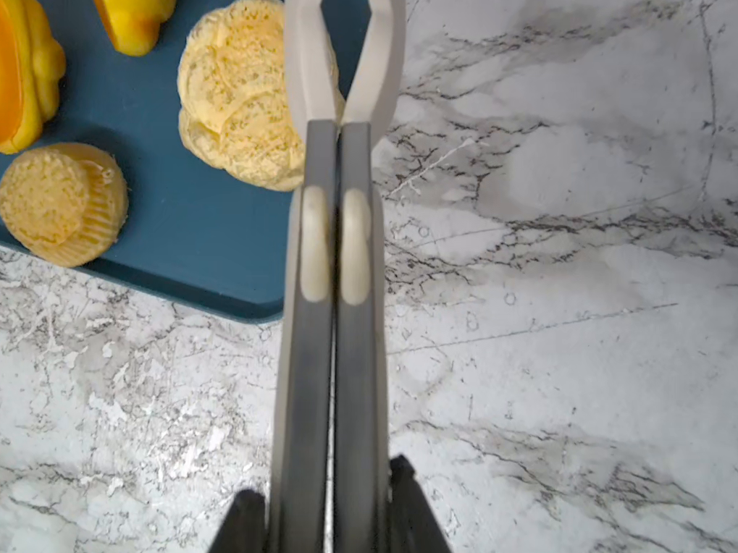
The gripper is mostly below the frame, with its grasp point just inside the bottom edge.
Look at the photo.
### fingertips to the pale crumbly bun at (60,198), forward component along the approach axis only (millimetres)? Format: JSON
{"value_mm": 176}

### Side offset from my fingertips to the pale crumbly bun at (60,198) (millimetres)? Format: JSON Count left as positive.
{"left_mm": 139}

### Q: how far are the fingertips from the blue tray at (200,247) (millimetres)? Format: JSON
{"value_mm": 203}

